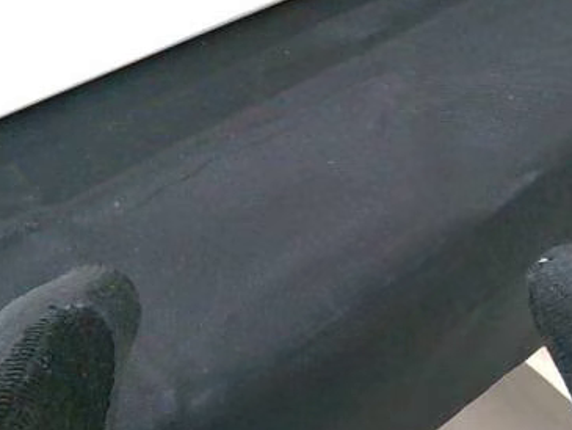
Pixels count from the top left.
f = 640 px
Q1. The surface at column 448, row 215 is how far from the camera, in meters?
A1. ~0.199 m

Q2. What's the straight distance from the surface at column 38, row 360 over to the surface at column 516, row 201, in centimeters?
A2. ~16.9 cm

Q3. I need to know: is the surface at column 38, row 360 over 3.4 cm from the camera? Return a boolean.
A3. True

